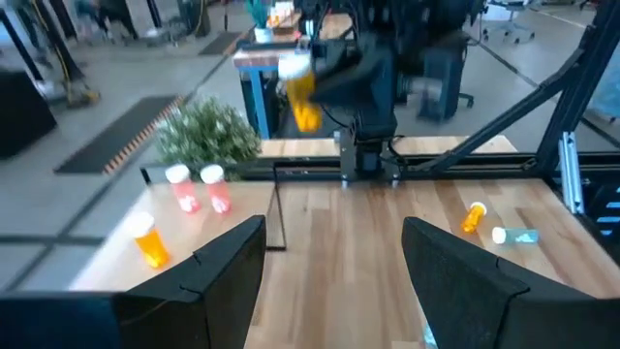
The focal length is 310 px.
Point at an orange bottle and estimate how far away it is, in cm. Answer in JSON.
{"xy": [477, 212], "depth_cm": 55.6}
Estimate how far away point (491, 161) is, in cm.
68.9
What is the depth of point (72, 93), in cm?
333.5
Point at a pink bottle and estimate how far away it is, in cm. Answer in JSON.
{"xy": [177, 173], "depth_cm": 39.2}
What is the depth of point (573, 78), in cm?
53.0
